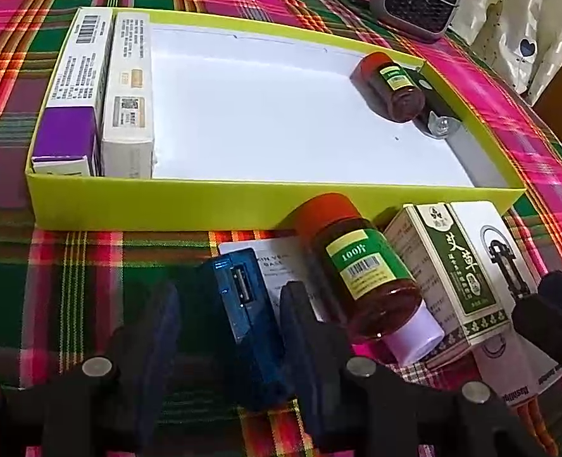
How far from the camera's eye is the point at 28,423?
6.2 centimetres

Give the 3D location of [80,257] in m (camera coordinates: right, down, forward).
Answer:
(-0.081, 0.013, 0.144)

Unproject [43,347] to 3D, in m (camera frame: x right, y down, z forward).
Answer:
(-0.084, 0.046, 0.118)

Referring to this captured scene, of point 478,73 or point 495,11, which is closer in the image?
point 478,73

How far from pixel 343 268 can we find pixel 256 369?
0.154 ft

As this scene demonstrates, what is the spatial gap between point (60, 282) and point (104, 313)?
22mm

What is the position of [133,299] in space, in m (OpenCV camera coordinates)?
(-0.057, 0.029, 0.143)

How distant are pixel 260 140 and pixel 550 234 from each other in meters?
0.259

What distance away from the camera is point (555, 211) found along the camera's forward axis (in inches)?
12.01

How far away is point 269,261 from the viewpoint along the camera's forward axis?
0.168 m

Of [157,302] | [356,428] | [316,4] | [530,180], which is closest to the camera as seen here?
[356,428]

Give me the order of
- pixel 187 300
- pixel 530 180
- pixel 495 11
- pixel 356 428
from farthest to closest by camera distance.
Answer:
pixel 495 11
pixel 530 180
pixel 187 300
pixel 356 428

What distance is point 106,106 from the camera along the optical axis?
0.148 metres

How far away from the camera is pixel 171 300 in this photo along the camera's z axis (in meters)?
0.107

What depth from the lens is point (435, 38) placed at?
0.472m

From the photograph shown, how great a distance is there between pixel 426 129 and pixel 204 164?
0.192 m

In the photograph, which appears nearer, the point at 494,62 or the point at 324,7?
the point at 324,7

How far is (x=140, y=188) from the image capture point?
0.447ft

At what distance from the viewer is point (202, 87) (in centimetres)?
23.3

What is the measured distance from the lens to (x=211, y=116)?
21.8 cm

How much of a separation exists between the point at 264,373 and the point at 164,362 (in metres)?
0.034

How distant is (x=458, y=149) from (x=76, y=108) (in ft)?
0.883

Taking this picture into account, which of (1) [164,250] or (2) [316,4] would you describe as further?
(2) [316,4]
